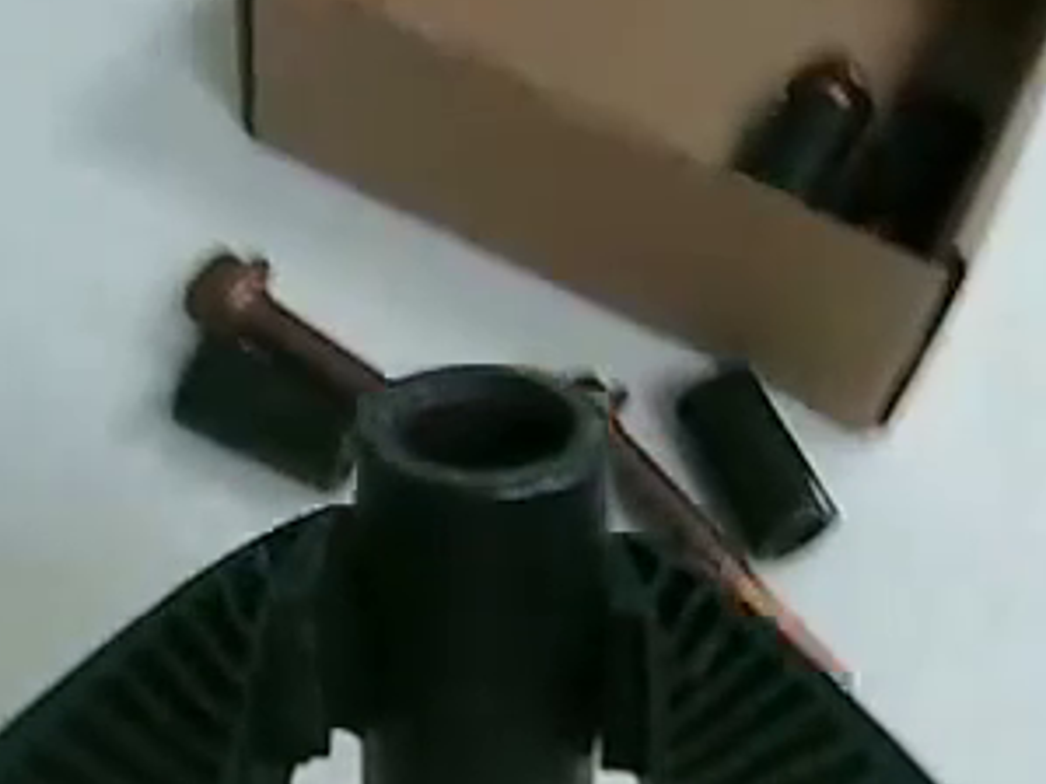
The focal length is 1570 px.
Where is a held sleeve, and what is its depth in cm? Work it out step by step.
Pixel: (470, 610)
Edges: (351, 624), (610, 624)
Size in the image = 610 - 351 = 259 px
Actual size ~ 2.1 cm
Distance from the camera = focal length * actual size / size in the image = 1570 * 2.1 / 259 = 12.7 cm
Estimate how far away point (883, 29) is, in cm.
39.2
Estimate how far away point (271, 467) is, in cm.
29.4
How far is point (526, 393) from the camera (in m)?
0.132
